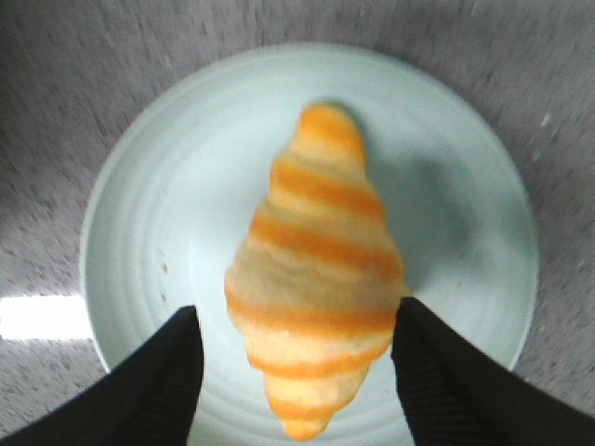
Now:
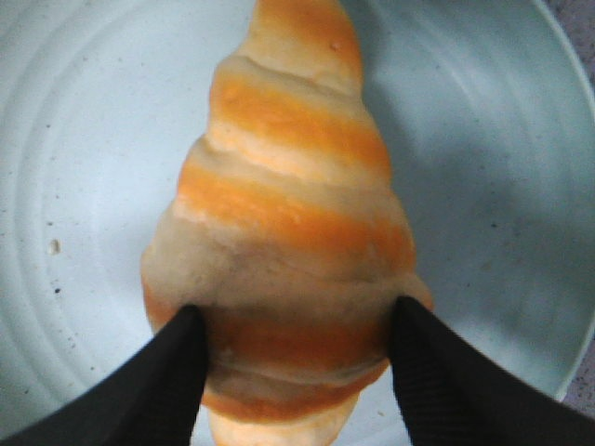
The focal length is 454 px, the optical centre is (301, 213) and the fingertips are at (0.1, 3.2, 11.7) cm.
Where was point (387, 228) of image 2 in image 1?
[382, 252]
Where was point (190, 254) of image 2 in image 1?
[260, 269]
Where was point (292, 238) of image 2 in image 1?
[321, 259]
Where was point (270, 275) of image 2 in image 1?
[308, 281]
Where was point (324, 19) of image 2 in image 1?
[340, 130]
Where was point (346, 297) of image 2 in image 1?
[354, 296]
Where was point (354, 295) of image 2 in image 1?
[359, 294]
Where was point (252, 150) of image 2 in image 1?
[298, 206]
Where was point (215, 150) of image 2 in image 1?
[274, 207]
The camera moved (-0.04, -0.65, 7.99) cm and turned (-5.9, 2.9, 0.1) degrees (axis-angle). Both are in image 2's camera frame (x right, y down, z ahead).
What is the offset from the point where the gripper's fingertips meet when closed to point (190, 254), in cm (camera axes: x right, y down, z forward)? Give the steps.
Same point in image 1: (260, 269)
Lens distortion: small
With the camera's turn undone = (260, 269) rotated by (5.9, -2.9, -0.1) degrees = (237, 222)
Parallax in x = 237 - 190 = 47 px
Pixels from centre = 237 - 301 = -64 px
Depth = (focal length · move right - pixels from centre · move ahead) / parallax = (454 · (-0.04) - (-64) · 7.99) / 47 = (-18.16 - (-511.36)) / 47 = 493.2 / 47 = 10.5 cm
Right of the camera = (x - centre x) · depth / focal length = (190 - 301) · 10.5 / 454 = -2.6 cm
Down from the camera = (y - centre y) · depth / focal length = (254 - 213) · 10.5 / 454 = 0.9 cm
From the fingertips = (right, down, depth) - fingertips = (-2.6, 0.9, 10.5) - (0.1, 3.2, 11.7) = (-2.7, -2.3, -1.2) cm
Between the fingers? no
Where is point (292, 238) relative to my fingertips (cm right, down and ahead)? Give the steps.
Same point in image 1: (321, 259)
Lens distortion: small
With the camera's turn undone = (321, 259) rotated by (5.9, -2.9, -0.1) degrees = (298, 212)
Parallax in y = 212 - 238 = -26 px
Pixels from centre = 212 - 213 = -1 px
Depth = (focal length · move down - pixels from centre · move ahead) / parallax = (454 · (-0.65) - (-1) · 7.99) / (-26) = (-295.1 - (-7.99)) / (-26) = -287.11 / (-26) = 11.0 cm
Right of the camera = (x - centre x) · depth / focal length = (292 - 301) · 11.0 / 454 = -0.2 cm
Down from the camera = (y - centre y) · depth / focal length = (238 - 213) · 11.0 / 454 = 0.6 cm
From the fingertips = (right, down, depth) - fingertips = (-0.2, 0.6, 11.0) - (0.1, 3.2, 11.7) = (-0.3, -2.6, -0.7) cm
Between the fingers? no
